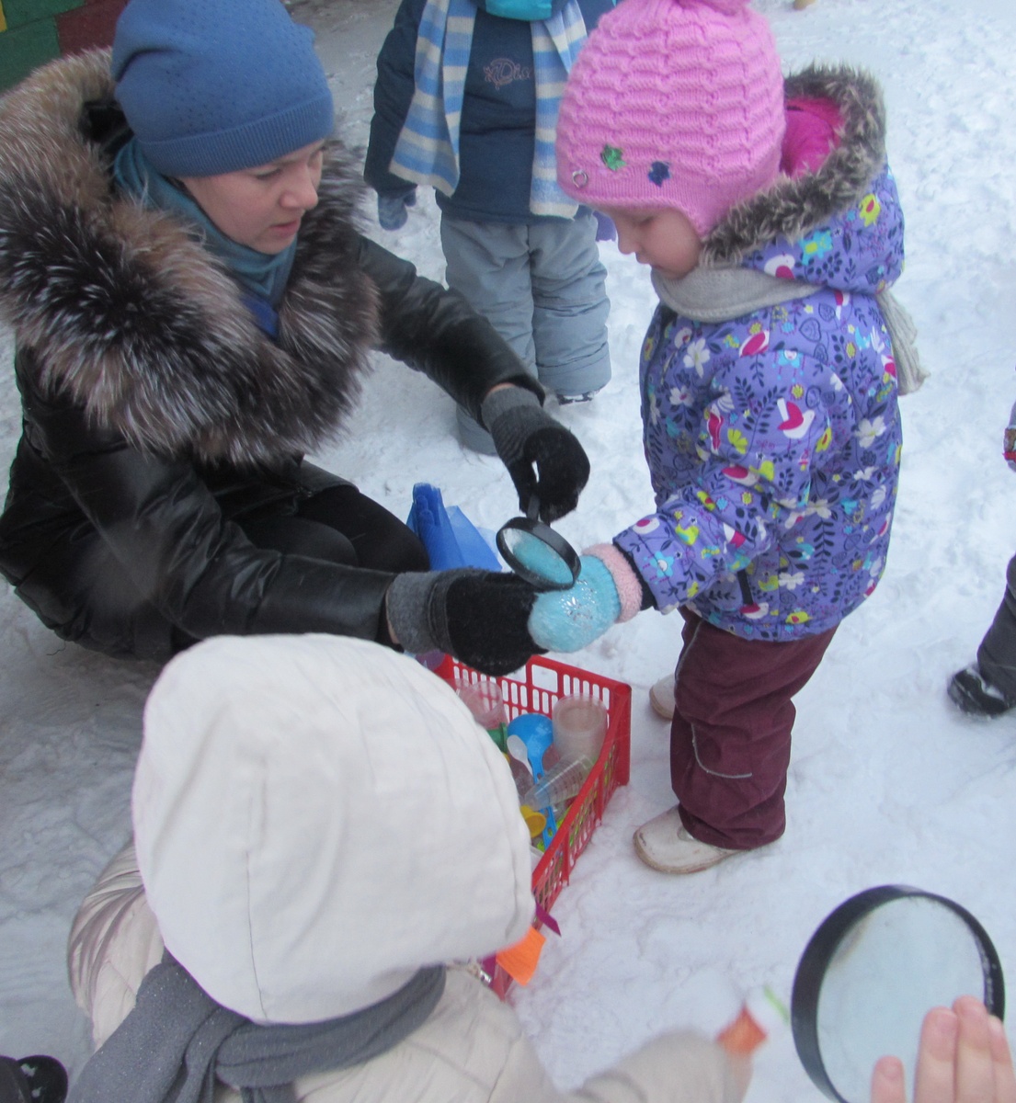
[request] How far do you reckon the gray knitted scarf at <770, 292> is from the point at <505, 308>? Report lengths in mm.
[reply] 1014 mm.
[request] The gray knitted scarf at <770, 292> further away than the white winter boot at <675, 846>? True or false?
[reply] False.
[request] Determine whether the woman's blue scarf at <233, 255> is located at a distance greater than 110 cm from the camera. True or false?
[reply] True.
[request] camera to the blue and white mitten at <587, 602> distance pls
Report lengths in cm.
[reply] 139.3 cm.
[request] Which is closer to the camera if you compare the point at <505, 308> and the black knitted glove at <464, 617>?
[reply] The black knitted glove at <464, 617>.
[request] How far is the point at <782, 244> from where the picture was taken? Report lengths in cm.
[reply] 137.3 cm.
